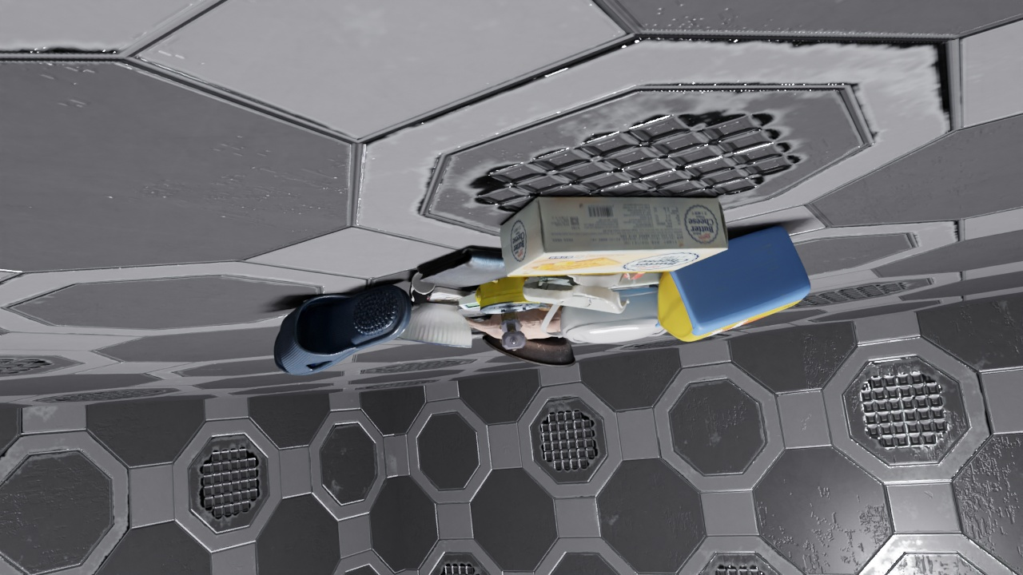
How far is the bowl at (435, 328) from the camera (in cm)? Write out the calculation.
Edges: (400, 335), (471, 345)
Physical span across the view ≈ 11.4 cm
Span in the image = √((471 - 400)² + (345 - 335)²) = 72 px
Focal length ≈ 730 px
Depth = focal length · physical span / span in the image = 730 · 11.4 / 72 = 115.6 cm
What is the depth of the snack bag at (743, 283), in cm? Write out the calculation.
Edges: (658, 317), (802, 262)
Physical span across the view ≈ 20.7 cm
Span in the image = √((802 - 658)² + (317 - 262)²) = 154 px
Depth = focal length · physical span / span in the image = 730 · 20.7 / 154 = 98.1 cm
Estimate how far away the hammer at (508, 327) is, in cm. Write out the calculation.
Edges: (467, 323), (547, 312)
Physical span across the view ≈ 11.7 cm
Span in the image = √((547 - 467)² + (323 - 312)²) = 81 px
Depth = focal length · physical span / span in the image = 730 · 11.7 / 81 = 105.4 cm
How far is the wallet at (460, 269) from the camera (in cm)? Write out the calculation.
Edges: (419, 279), (502, 256)
Physical span across the view ≈ 10.6 cm
Span in the image = √((502 - 419)² + (279 - 256)²) = 86 px
Depth = focal length · physical span / span in the image = 730 · 10.6 / 86 = 90.0 cm
